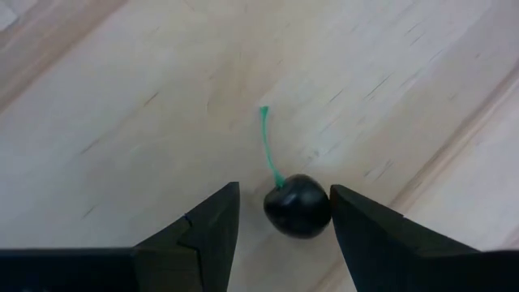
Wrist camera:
Width of the small dark round fruit at x=296, y=203 greater than 0.96 centimeters?
[A] No [B] Yes

B

